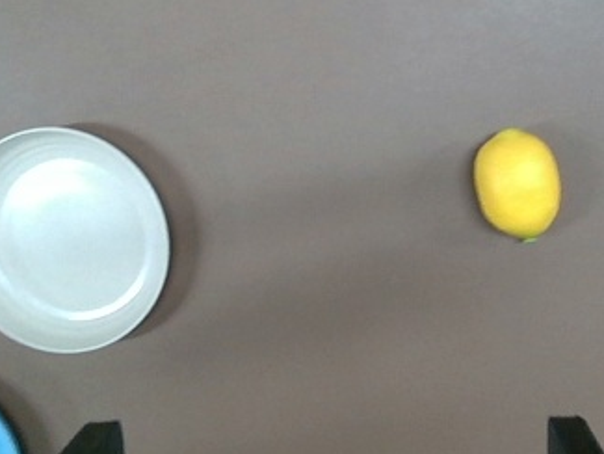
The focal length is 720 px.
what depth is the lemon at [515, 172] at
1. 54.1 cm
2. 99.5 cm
1

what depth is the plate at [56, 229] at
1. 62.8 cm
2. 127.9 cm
1

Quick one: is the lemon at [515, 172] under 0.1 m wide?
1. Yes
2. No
1

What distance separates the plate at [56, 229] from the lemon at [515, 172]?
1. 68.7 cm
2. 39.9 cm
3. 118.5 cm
2

